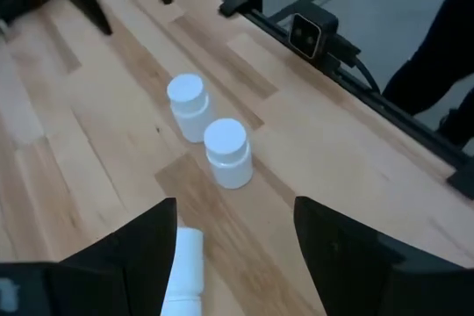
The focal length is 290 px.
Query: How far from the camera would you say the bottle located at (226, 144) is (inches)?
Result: 9in
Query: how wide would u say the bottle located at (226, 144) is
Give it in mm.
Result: 38mm
